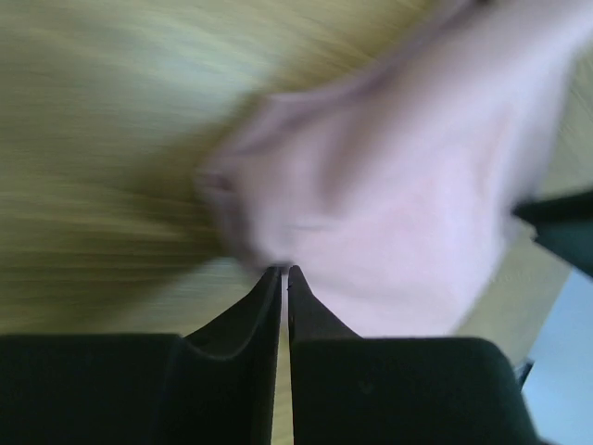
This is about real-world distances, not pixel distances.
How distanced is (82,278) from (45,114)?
2.06 inches

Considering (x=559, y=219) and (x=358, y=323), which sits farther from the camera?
(x=559, y=219)

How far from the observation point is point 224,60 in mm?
121

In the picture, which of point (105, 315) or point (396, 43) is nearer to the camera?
point (105, 315)

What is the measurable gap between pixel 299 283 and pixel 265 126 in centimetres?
6.2

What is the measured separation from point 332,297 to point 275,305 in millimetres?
94

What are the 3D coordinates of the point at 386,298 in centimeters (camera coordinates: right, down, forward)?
(5.3, 4.4, 22.0)

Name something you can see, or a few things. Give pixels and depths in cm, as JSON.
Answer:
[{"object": "pink cloth", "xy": [397, 185], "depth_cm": 18.7}]

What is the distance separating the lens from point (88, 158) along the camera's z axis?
10.7 cm

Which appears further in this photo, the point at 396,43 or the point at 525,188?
the point at 525,188

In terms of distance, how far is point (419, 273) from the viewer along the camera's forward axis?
0.762 ft

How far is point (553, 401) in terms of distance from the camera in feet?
2.319

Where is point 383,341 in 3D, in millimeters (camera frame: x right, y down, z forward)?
(8, 11, 33)

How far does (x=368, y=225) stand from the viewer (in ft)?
0.613

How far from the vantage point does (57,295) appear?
0.116 metres

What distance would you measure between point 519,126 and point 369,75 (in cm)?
14.5

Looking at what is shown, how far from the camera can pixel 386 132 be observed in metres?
0.162

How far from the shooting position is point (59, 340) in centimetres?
3.4
